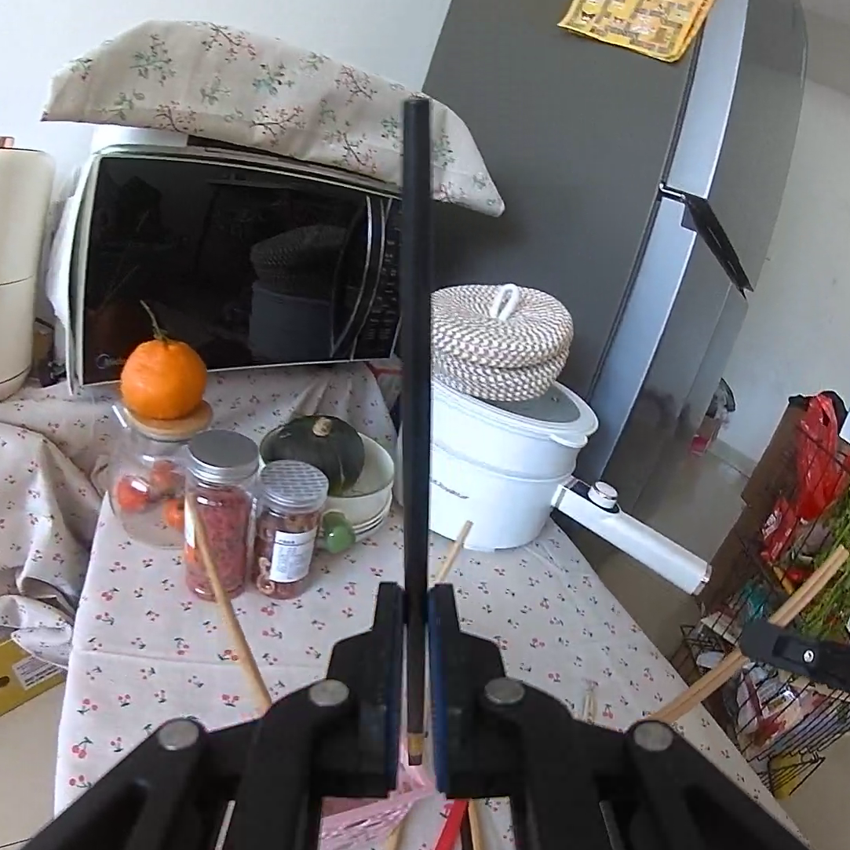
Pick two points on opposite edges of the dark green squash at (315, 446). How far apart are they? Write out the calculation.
Physical size ≈ 10.1 cm
Opposite edges: (278, 428), (362, 470)
Size in pixels = √((362 - 278)² + (470 - 428)²) = 94 px
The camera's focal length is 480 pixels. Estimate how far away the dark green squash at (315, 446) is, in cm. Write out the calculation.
Depth = focal length · physical size / size in pixels = 480 · 10.1 / 94 = 51.6 cm
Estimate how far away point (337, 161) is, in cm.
45.7
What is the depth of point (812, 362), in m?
1.960
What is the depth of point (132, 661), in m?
0.318
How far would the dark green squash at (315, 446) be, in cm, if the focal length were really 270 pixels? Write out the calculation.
Depth = focal length · physical size / size in pixels = 270 · 10.1 / 94 = 29.0 cm
